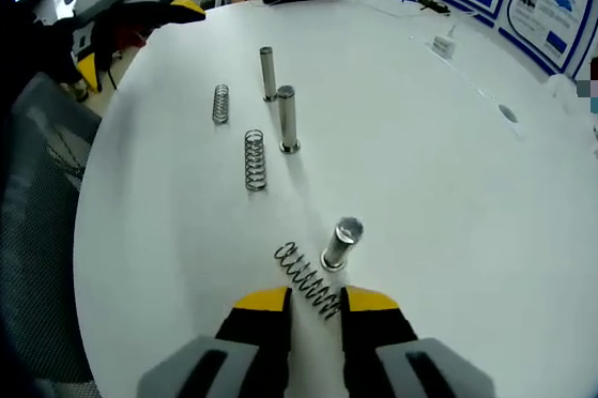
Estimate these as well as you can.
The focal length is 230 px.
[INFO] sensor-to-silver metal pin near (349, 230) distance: 8.8 cm
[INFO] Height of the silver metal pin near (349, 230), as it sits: 5.8 cm
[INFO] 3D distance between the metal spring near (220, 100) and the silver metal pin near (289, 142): 10.2 cm
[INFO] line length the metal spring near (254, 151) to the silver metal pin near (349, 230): 12.0 cm
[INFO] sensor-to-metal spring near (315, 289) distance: 12.6 cm
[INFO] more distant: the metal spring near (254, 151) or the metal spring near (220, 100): the metal spring near (220, 100)
